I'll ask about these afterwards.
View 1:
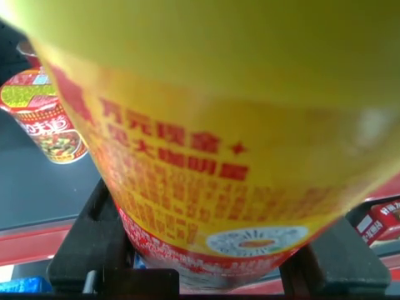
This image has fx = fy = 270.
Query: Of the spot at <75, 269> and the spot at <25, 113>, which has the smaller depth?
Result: The spot at <75, 269>.
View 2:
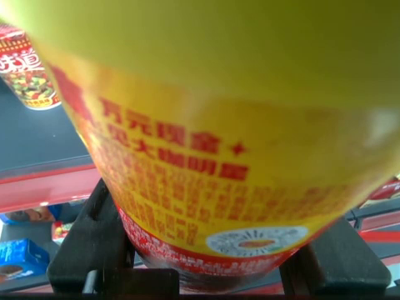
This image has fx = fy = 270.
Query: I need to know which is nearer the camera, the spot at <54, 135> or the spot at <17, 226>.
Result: The spot at <54, 135>.
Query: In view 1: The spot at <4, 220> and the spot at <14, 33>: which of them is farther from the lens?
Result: The spot at <14, 33>.
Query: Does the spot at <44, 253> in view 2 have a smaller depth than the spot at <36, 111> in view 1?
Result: No.
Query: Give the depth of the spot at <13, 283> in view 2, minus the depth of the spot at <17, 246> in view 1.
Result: 27.1 centimetres.
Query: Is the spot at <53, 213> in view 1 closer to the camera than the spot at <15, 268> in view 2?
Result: Yes.
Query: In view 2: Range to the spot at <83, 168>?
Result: 27.6 centimetres.
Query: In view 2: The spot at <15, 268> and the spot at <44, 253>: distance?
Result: 6.2 centimetres.
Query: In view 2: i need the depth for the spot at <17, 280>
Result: 56.7 centimetres.
